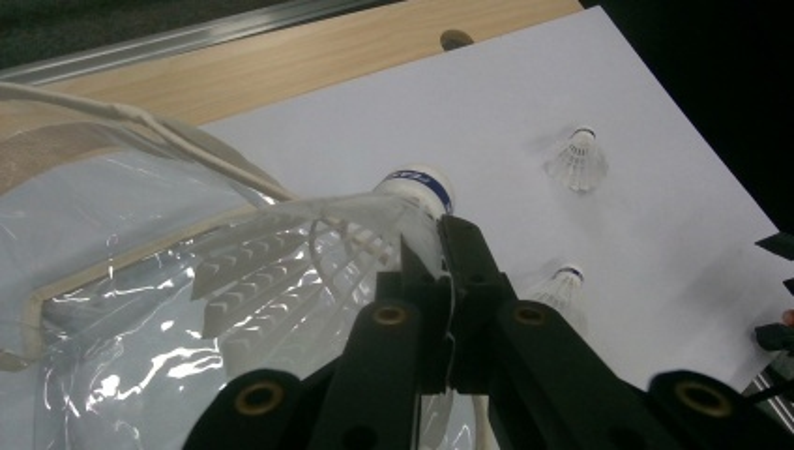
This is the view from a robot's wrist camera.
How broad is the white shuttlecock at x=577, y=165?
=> 58 mm.
